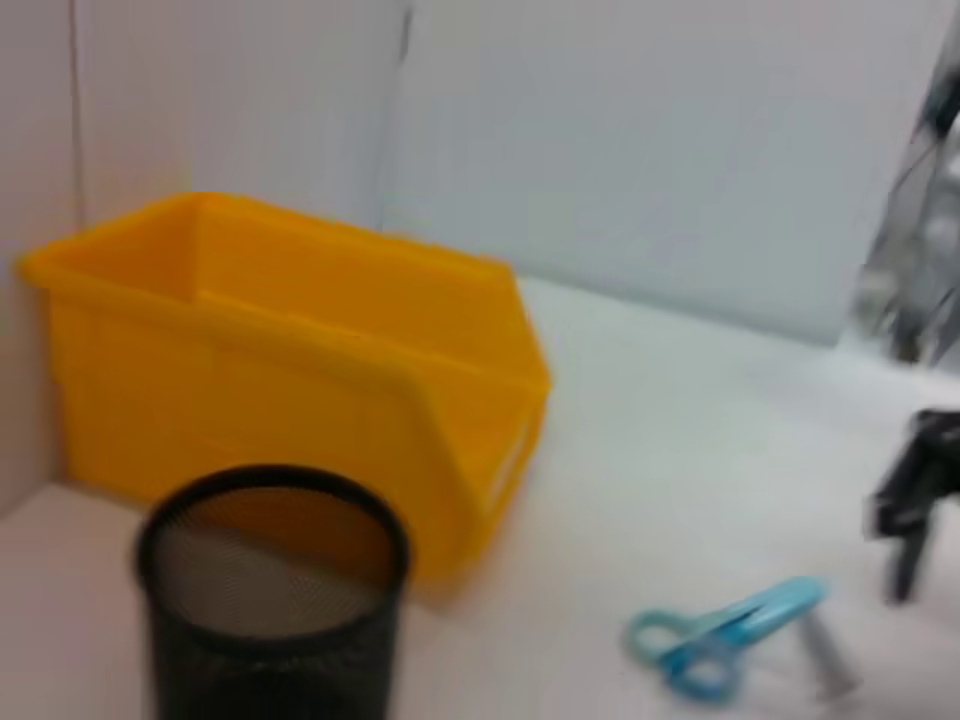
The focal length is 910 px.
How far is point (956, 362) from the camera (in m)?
1.86
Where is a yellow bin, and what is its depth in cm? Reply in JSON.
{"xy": [287, 377], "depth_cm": 37.7}
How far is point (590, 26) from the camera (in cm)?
71.7
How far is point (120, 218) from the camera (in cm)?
45.3
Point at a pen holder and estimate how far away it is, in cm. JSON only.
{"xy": [272, 602], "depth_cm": 33.7}
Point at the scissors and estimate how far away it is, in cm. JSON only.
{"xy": [728, 638], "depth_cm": 40.8}
